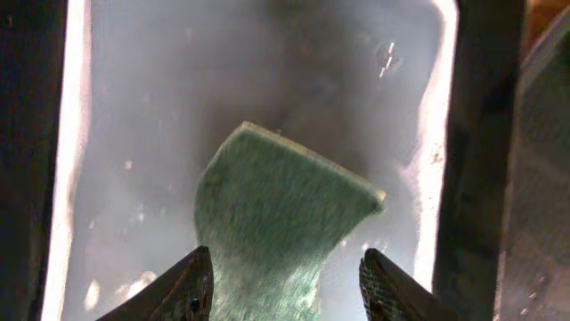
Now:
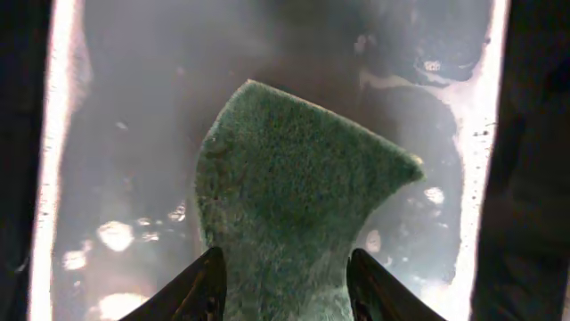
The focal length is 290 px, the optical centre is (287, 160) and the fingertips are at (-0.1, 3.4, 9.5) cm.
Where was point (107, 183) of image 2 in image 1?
[114, 194]
